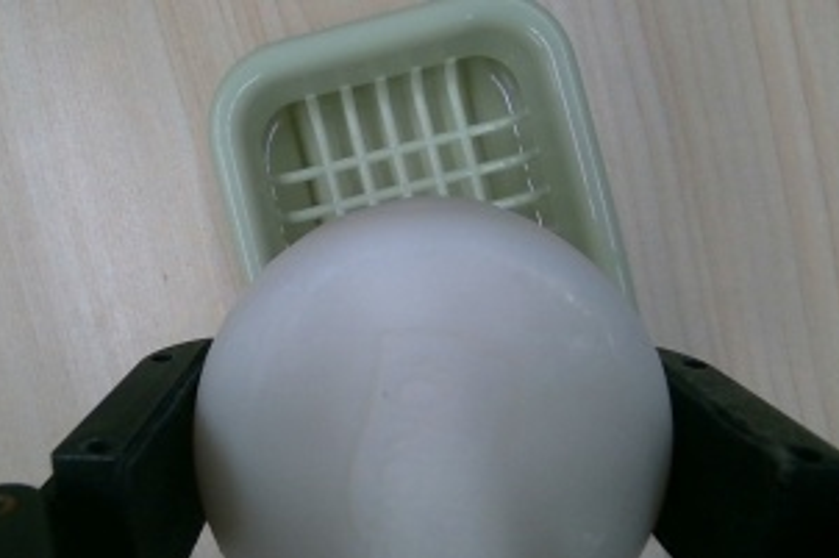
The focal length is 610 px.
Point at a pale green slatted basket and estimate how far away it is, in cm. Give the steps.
Position in the image: (248, 117)
Edges: (215, 148), (598, 148)
Size in pixels = 598 - 215 = 383 px
Real size ≈ 8.4 cm
Distance from the camera = focal length * real size / size in pixels = 610 * 8.4 / 383 = 13.4 cm
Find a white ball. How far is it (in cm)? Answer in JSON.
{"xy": [429, 428], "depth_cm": 7.0}
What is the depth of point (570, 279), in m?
0.072
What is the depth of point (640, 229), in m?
0.169
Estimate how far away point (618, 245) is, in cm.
13.6
